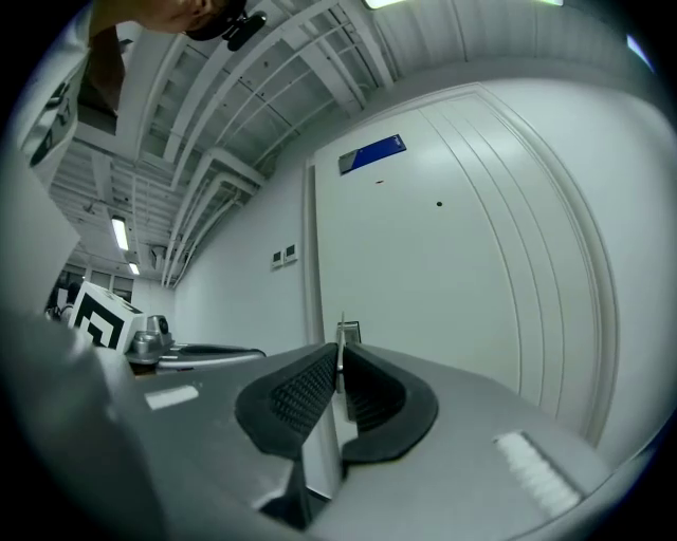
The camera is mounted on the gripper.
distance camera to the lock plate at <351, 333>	0.44m
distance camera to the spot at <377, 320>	0.43m
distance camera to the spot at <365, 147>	0.59m
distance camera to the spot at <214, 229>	1.64m
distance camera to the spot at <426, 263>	0.40m
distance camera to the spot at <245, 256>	1.01m
